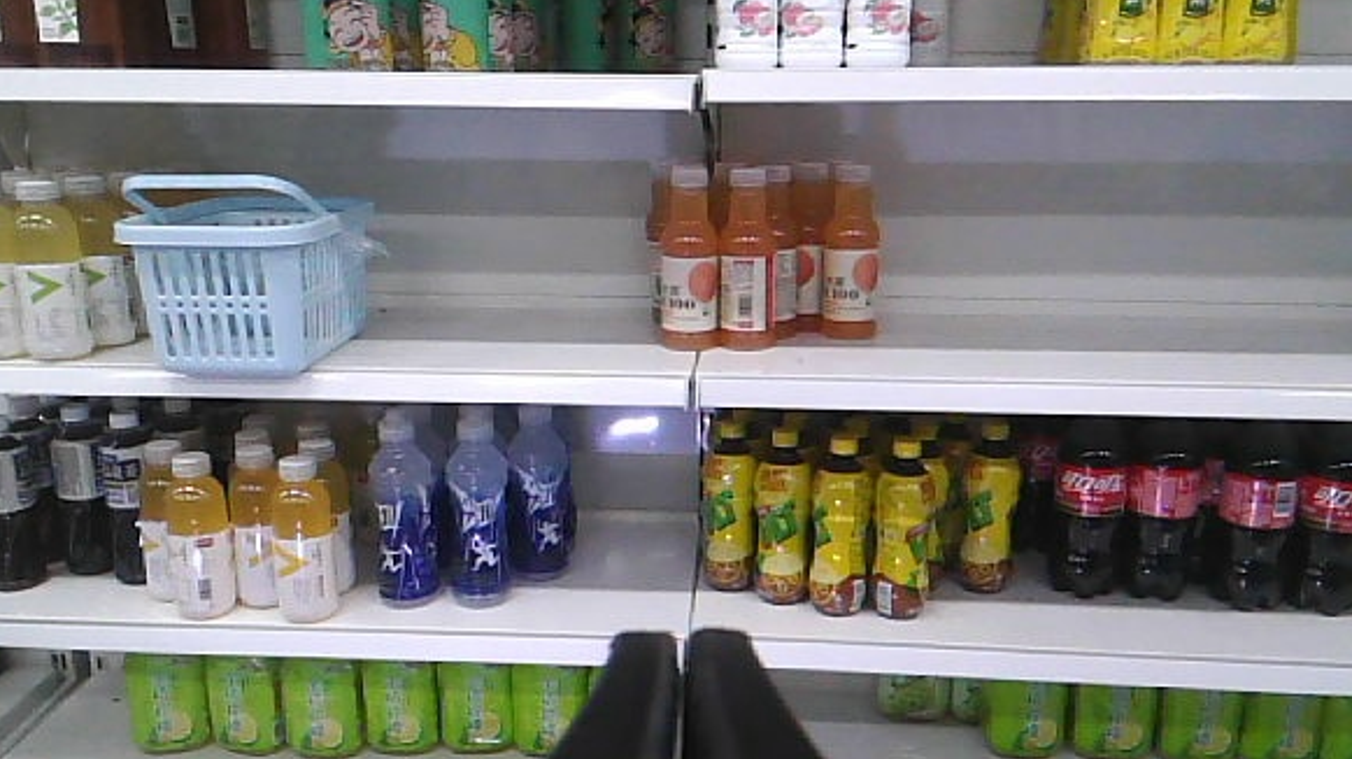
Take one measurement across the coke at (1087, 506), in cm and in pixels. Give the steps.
Real span ≈ 7.3 cm
Opposite edges: (1055, 503), (1122, 510)
Apparent span = sqrt((1122 - 1055)^2 + (510 - 503)^2) = 67 px
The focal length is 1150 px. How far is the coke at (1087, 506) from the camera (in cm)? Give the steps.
Distance from the camera = focal length * real span / apparent span = 1150 * 7.3 / 67 = 125.3 cm
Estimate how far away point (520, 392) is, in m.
1.18
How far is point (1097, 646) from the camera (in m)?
1.24
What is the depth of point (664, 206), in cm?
134.2
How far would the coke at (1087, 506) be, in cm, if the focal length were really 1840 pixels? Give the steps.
Distance from the camera = focal length * real span / apparent span = 1840 * 7.3 / 67 = 200.5 cm
